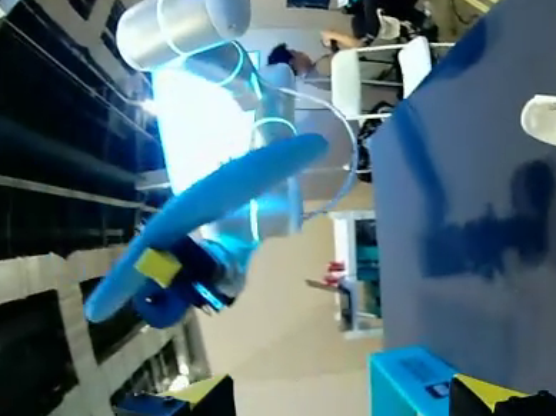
### Which one is more in the foreground, the point at (336, 173) or the point at (465, 318)?
point at (465, 318)

### What's the range from the camera to the point at (323, 110) in m? Digits only.
2.21

### Quick one: how much further out is the point at (122, 183) than the point at (423, 110) in m? Digits only.
4.68

### What's the distance to the point at (183, 126) from the camera position in m? Digits only.
1.78

### Calculate the distance from the point at (323, 110) to the point at (336, 173). Answer in m. Digits only.
0.50

### Camera-to-point at (485, 143) range in m? Digits only.
0.40

